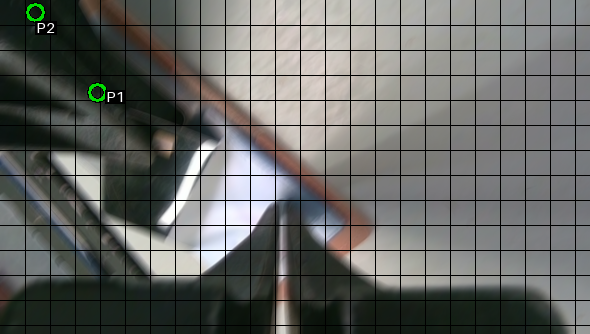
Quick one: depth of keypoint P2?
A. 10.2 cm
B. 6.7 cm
A
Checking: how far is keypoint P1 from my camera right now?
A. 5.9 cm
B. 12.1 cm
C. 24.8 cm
B
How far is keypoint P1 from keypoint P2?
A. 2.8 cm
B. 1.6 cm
A
